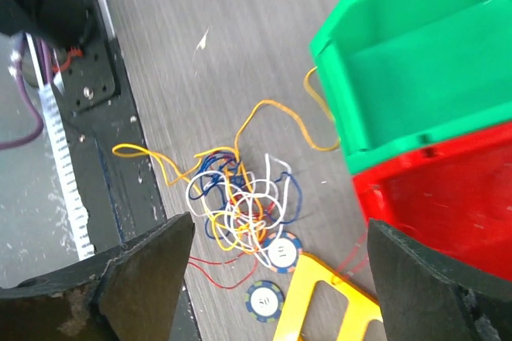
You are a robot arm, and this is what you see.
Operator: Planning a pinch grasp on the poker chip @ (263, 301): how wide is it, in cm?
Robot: The physical width of the poker chip @ (263, 301) comes out to 3.8 centimetres.
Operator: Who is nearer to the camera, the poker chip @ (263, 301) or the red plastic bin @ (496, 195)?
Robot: Checking the poker chip @ (263, 301) against the red plastic bin @ (496, 195), the one with less depth is the red plastic bin.
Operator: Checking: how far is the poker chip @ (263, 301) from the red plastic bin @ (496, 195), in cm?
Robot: From the poker chip @ (263, 301) to the red plastic bin @ (496, 195) it is 22.5 centimetres.
